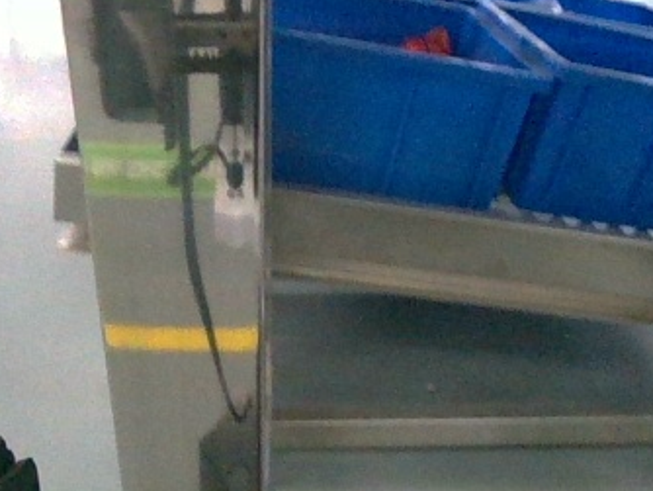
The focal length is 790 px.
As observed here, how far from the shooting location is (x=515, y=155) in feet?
3.033

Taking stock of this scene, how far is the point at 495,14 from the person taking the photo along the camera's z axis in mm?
1041

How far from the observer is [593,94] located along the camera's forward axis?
85.1 cm

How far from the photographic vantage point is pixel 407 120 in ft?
2.775

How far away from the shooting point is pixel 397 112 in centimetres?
84.0

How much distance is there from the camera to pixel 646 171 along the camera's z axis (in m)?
0.906

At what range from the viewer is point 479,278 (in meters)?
0.889

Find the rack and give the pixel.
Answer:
(157, 198)

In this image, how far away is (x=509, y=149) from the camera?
871mm
